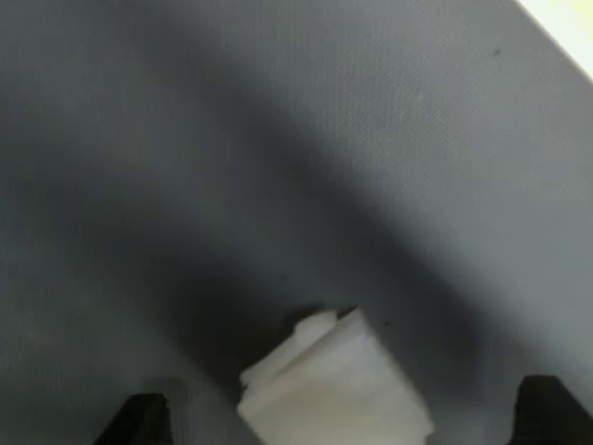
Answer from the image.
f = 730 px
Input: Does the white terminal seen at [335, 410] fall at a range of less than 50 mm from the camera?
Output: No
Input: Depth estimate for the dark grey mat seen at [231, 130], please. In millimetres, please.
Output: 118 mm
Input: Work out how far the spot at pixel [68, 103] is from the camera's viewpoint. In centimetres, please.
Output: 11.6 cm
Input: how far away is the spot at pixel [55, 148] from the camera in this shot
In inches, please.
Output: 4.6 in
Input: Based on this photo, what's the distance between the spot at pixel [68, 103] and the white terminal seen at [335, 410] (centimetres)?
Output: 6.5 cm
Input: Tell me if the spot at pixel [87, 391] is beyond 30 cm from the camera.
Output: No
